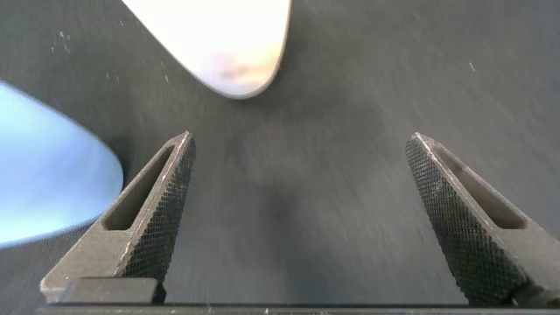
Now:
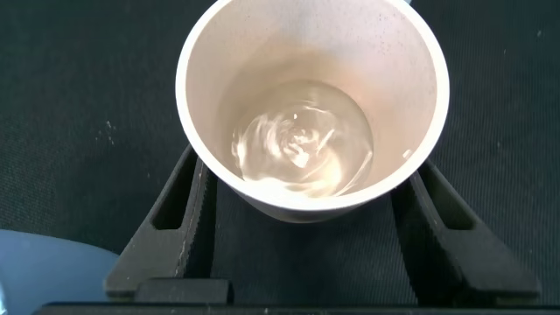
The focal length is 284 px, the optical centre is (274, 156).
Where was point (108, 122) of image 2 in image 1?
[60, 32]
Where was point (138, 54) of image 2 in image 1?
out of view
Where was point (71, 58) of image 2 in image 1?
out of view
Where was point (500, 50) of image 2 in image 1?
out of view
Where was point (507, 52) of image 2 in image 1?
out of view
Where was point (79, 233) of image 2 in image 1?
hidden
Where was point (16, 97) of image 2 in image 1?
out of view
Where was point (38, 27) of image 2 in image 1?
out of view
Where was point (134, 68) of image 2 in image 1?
out of view
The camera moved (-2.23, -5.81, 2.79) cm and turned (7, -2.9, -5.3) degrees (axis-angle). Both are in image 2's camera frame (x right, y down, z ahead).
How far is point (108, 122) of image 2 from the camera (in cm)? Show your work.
Same point in image 1: (60, 32)
Lens distortion: small
Corrected for the turn = (60, 32) rotated by (-7, 2.9, 5.3) degrees = (101, 58)
Shift in y = 58 - 122 = -64 px
Pixels from centre = 58 - 156 = -98 px
Depth = (focal length · move down - pixels from centre · move ahead) / shift = (284 · (-5.81) - (-98) · 2.79) / (-64) = (-1650.04 - (-273.42)) / (-64) = -1376.62 / (-64) = 21.5 cm
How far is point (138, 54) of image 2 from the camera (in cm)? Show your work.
Same point in image 1: out of view, so can't triangulate
Depth ≈ 22.8 cm
